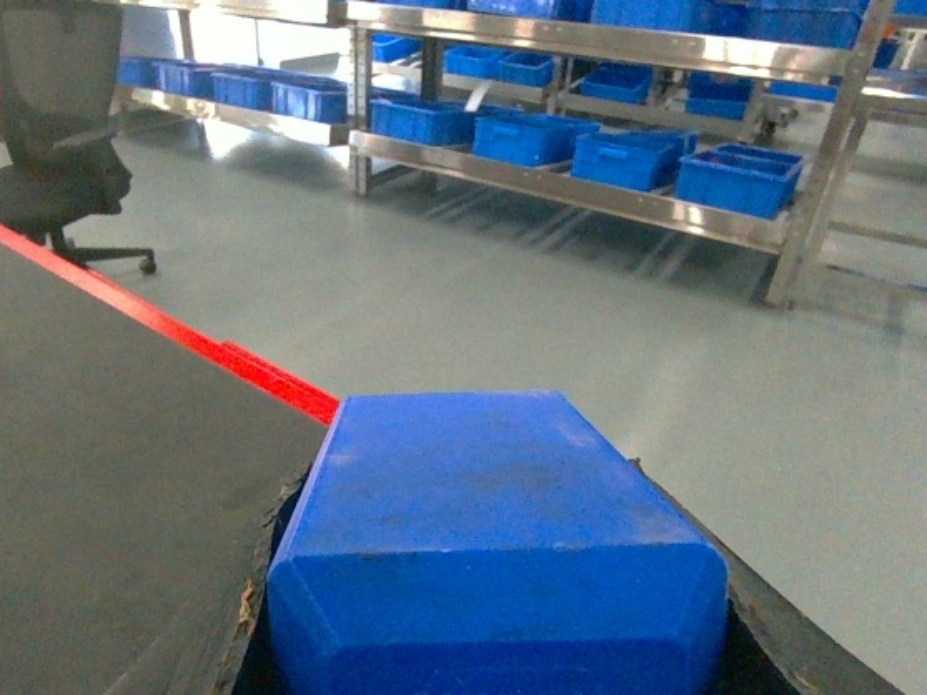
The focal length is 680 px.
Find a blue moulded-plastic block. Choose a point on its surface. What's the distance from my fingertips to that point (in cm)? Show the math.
Where the fingertips would meet: at (469, 505), depth ≈ 10.0 cm
Blue moulded-plastic block: at (483, 576), depth ≈ 6.4 cm
Forward = object depth − fingertip depth = 6.4 − 10.0 = -3.6 cm
Right of the fingertips ≈ -0.2 cm
Down from the fingertips ≈ -0.1 cm
Total distance = √(forward² + right² + down²) = √((-3.6)² + (-0.2)² + (-0.1)²) = 3.6 cm
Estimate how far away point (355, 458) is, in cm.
8.7
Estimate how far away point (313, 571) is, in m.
0.065
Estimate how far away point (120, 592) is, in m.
0.440
